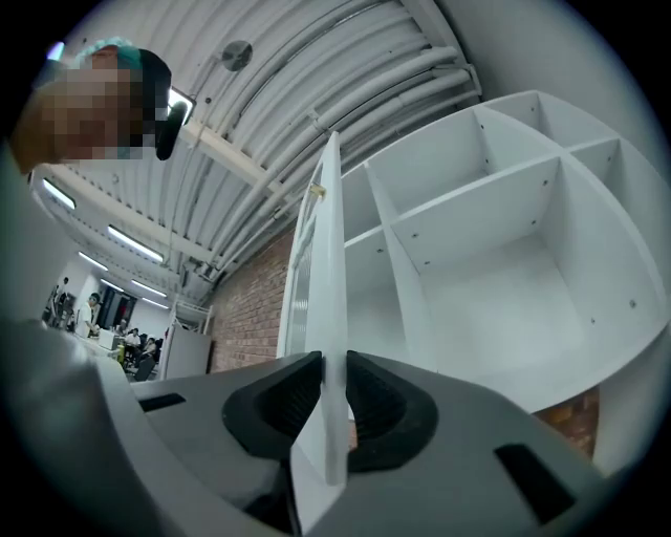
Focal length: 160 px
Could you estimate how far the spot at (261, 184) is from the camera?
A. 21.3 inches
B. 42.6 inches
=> B
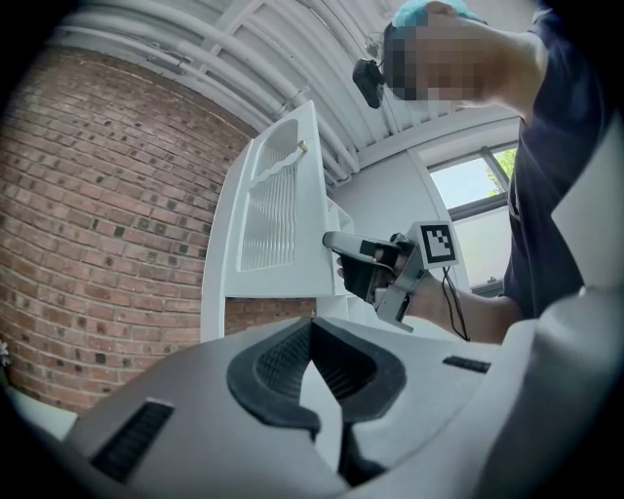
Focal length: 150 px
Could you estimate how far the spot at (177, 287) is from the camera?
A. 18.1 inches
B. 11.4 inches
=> A
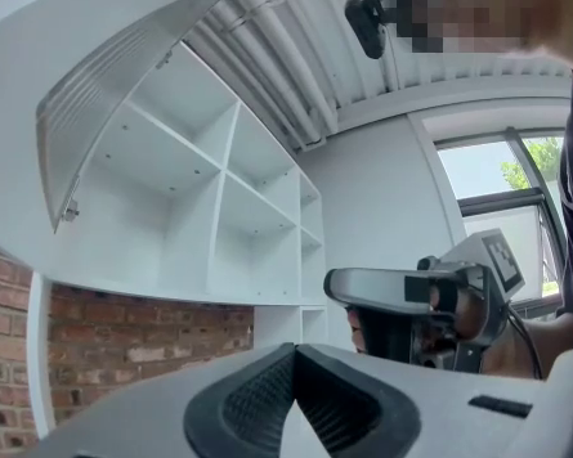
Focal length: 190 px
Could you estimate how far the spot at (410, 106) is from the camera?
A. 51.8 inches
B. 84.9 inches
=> A
